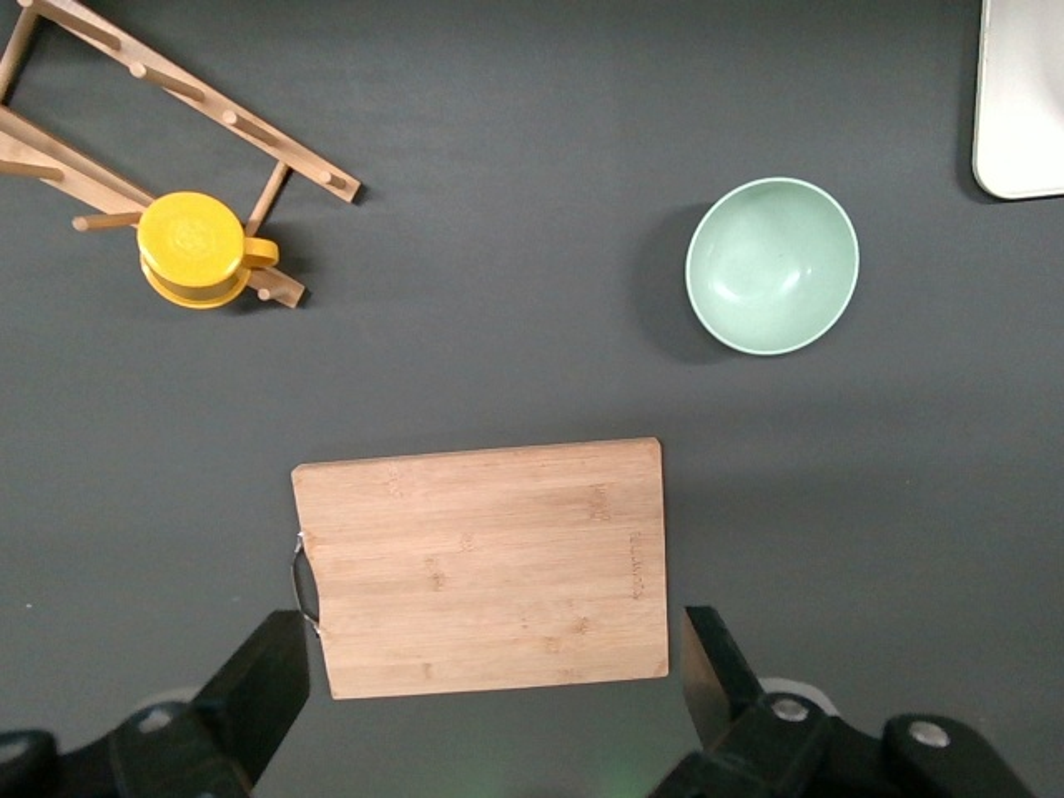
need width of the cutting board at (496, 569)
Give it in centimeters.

Around 32.3 centimeters across.

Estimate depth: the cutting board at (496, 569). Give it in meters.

The camera is 0.594 meters from the cutting board at (496, 569).

